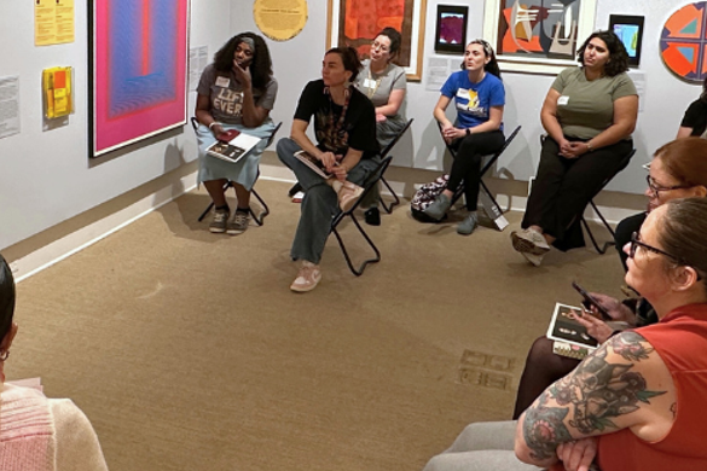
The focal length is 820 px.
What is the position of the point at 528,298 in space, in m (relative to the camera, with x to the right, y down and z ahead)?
(0.99, 0.35, 4.70)

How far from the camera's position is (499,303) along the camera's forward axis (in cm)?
461

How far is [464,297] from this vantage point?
467cm

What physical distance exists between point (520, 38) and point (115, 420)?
4204 mm

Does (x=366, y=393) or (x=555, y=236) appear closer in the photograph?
(x=366, y=393)

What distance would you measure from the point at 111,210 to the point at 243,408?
8.22ft

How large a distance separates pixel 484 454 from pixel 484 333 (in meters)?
2.13

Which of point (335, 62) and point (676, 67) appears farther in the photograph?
point (676, 67)

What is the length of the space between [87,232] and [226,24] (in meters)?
2.33

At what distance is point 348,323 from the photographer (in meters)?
4.23

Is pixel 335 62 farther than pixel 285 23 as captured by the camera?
No

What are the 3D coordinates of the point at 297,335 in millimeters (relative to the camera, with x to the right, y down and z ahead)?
(-271, 478, 4052)

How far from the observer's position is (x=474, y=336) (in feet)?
13.7

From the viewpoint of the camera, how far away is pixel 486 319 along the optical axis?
4391 millimetres

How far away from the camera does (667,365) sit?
167 cm

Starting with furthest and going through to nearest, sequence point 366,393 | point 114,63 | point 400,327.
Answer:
point 114,63, point 400,327, point 366,393

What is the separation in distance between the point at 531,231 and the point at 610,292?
0.68m

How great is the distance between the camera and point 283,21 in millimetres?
6537

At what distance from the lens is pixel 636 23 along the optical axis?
5.85m

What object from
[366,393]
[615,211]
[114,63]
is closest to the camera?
[366,393]

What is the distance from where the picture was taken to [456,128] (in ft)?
19.7

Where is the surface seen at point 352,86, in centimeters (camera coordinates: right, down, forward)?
(-1, -90, 489)

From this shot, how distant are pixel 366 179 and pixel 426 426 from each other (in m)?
2.03
